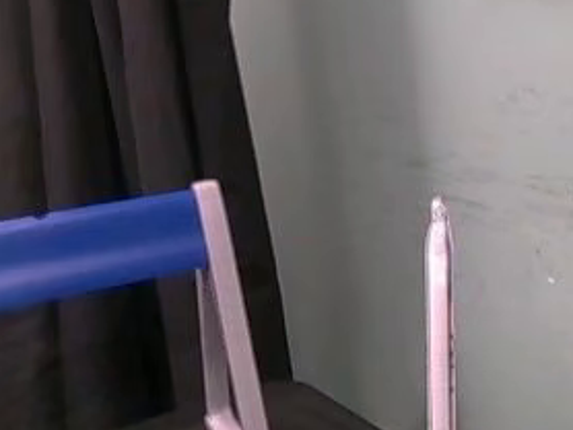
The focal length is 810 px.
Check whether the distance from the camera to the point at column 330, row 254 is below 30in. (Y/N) N.
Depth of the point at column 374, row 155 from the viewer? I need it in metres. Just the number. 1.25
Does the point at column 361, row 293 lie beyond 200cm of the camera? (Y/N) N.
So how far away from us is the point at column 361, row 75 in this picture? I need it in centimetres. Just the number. 123
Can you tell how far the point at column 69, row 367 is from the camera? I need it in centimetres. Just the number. 124
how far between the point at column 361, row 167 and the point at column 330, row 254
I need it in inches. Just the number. 9
